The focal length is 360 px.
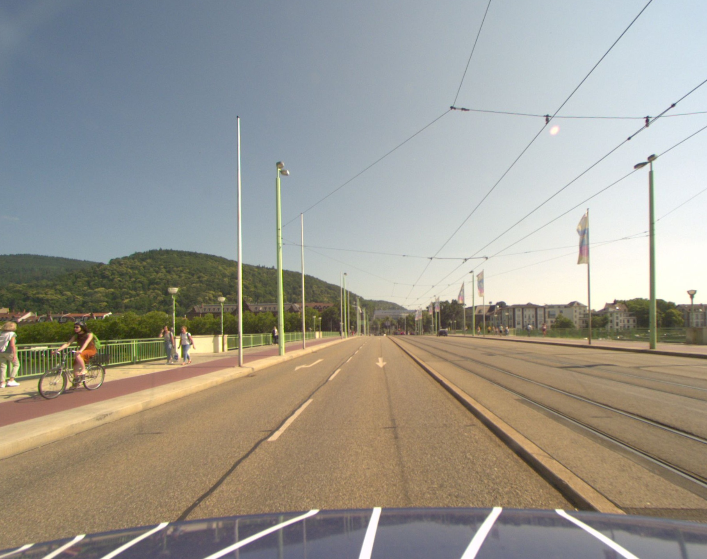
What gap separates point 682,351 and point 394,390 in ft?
60.5

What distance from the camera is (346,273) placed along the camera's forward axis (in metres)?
58.8

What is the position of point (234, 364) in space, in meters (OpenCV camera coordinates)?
(-5.26, 3.81, 15.87)

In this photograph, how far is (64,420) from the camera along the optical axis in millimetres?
6496

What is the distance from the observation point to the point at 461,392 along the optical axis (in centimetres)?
806

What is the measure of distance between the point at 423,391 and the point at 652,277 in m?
18.2

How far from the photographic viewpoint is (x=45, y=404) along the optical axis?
25.3 feet

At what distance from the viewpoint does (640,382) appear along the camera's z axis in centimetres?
863

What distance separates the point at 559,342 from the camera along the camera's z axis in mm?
29487

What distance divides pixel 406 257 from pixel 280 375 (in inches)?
395

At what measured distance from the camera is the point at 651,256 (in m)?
19.1

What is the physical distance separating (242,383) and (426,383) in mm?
6068

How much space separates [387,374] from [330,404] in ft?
16.0

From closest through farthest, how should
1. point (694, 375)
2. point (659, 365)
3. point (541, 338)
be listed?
1. point (694, 375)
2. point (659, 365)
3. point (541, 338)

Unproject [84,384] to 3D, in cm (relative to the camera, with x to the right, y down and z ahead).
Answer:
(-640, 255, 869)

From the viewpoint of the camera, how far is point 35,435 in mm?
5570

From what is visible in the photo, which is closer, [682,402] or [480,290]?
[682,402]

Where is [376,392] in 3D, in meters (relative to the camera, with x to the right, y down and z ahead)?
(0.61, 2.92, 8.84)

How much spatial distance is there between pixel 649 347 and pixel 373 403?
21753 mm

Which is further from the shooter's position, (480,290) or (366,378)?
(480,290)

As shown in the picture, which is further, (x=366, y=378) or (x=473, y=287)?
(x=473, y=287)

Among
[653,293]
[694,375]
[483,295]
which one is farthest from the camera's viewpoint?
[483,295]

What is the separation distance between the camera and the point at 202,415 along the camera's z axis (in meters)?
7.31
